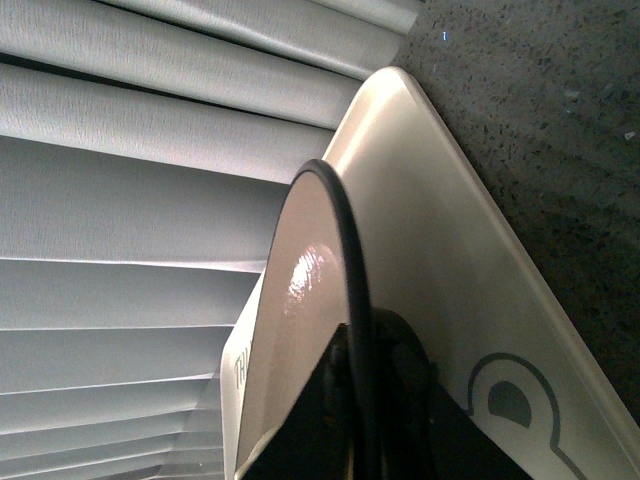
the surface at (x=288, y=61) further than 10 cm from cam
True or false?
True
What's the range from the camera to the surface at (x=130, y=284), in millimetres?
Somewhere near 382 mm.
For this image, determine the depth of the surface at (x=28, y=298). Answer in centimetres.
Estimated at 34.5 cm.
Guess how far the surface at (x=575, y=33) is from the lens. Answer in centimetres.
The surface at (x=575, y=33) sits about 12.9 cm away.
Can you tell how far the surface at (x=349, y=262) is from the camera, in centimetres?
The camera is 9.1 cm from the surface at (x=349, y=262).
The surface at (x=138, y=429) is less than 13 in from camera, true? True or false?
False
